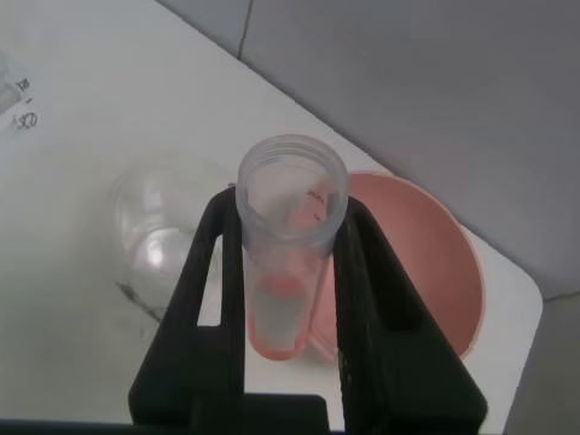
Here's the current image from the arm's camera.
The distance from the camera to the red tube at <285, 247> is 108 millimeters.
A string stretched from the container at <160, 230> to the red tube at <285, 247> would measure 227 millimeters.
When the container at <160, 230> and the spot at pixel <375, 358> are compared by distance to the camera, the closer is the spot at pixel <375, 358>.
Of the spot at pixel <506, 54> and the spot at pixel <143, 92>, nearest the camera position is the spot at pixel <506, 54>.
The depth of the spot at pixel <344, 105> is 380 millimeters.
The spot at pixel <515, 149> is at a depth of 320 millimeters.
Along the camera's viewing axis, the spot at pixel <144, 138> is 341 millimeters out.
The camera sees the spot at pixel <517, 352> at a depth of 368 millimeters.
